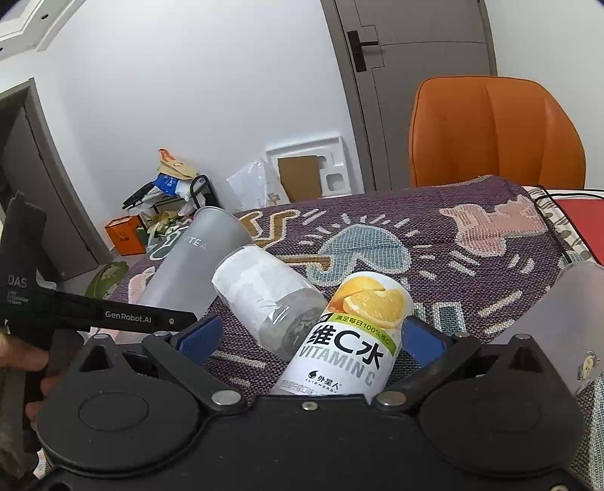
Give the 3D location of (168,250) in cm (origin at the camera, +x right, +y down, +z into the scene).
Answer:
(-23.9, 0.0, 43.8)

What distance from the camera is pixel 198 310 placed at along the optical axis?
273mm

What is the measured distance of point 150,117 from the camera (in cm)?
155.3

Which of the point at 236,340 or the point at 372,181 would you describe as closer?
the point at 236,340

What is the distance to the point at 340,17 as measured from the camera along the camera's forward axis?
1061mm

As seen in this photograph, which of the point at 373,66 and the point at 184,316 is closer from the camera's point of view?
the point at 184,316

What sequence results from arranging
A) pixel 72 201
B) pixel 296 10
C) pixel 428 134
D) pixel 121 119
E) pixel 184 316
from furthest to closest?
pixel 72 201 → pixel 121 119 → pixel 296 10 → pixel 428 134 → pixel 184 316

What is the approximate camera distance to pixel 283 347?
20.2cm

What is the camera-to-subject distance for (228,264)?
0.793ft

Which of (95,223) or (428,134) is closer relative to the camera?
(428,134)

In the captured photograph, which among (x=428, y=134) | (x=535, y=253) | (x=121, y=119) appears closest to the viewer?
(x=535, y=253)

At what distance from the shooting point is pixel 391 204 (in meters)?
0.38

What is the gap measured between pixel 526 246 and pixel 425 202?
15.4cm

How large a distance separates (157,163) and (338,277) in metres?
1.97

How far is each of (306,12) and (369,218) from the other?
1402mm

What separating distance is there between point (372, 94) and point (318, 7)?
0.58m

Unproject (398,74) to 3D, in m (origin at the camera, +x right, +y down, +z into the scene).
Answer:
(0.462, -0.910, 1.201)

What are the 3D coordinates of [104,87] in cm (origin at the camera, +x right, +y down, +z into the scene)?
(-152.9, -121.2, 141.0)

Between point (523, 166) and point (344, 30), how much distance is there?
114.6 cm

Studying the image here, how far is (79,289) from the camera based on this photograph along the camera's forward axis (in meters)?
2.10

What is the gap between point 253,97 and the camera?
142.8cm

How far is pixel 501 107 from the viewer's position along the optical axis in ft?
1.60

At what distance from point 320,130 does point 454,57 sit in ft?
2.89
